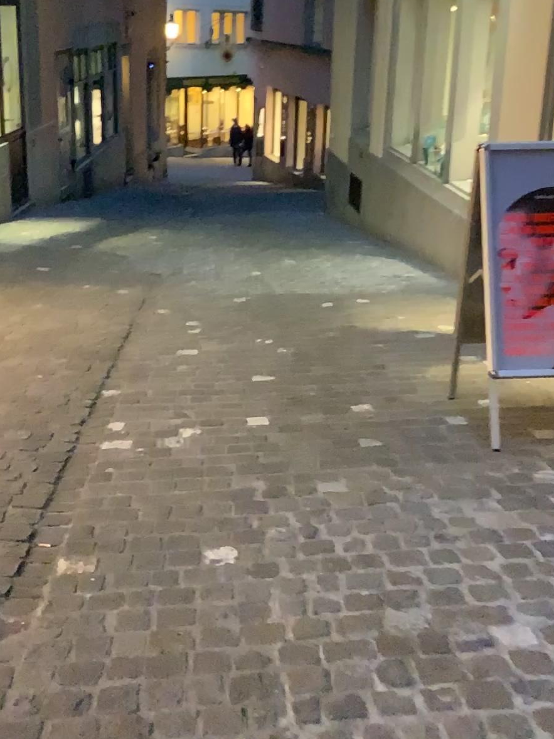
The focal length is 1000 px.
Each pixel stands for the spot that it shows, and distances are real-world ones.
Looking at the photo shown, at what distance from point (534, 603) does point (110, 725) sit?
3.64ft

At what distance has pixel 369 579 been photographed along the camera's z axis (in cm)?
271

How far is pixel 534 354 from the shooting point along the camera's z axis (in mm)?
3671

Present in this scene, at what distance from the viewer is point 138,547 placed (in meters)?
2.94

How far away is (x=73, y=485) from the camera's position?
3378 mm

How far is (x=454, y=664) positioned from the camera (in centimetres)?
231

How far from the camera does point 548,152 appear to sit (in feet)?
12.4

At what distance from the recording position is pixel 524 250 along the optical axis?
12.1 ft

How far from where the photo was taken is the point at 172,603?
2613 mm

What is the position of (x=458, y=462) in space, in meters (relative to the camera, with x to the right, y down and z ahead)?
(0.65, 0.33, 3.56)

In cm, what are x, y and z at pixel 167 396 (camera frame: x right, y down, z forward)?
(-48, 12, 435)

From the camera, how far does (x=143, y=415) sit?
411 cm

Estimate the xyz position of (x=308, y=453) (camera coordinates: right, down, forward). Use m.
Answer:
(0.11, 0.31, 3.67)
